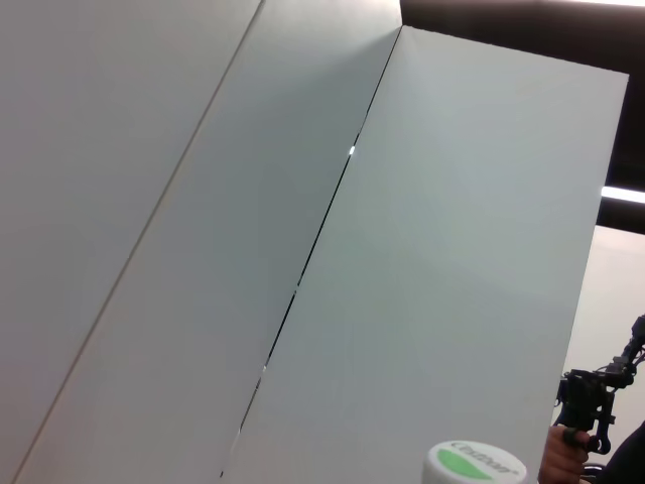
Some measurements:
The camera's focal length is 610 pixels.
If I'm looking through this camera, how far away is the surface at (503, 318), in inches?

34.7

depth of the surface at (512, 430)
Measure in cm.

82.3

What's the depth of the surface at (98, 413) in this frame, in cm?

55.8

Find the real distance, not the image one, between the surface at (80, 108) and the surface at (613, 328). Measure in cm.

215.3

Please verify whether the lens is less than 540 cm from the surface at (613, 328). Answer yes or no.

yes

